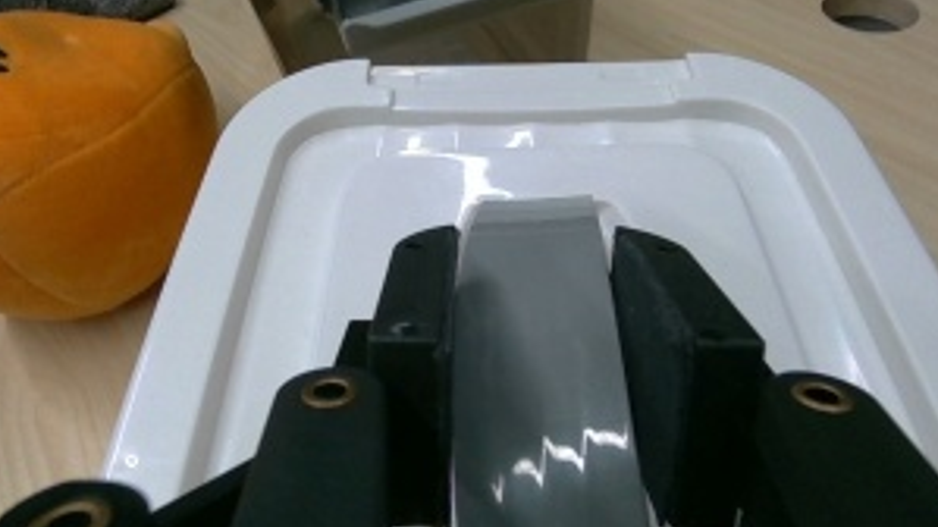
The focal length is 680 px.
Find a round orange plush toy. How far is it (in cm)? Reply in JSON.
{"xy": [39, 145], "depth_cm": 21.6}
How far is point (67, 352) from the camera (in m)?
0.276
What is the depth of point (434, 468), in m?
0.074
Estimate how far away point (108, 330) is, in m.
0.282
